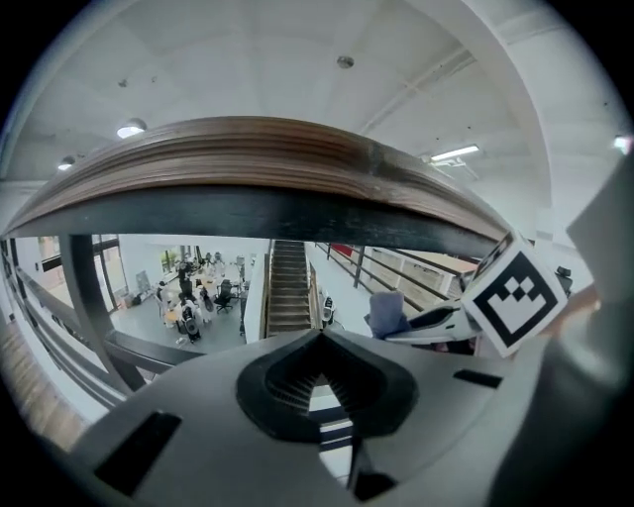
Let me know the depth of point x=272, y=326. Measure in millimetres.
3907 millimetres
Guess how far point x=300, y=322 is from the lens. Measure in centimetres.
415.5 centimetres
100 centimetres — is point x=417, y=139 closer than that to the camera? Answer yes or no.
no
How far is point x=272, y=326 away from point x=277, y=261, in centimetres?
236.2 centimetres
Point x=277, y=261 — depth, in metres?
5.448 metres
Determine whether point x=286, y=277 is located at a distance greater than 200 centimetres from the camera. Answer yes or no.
yes
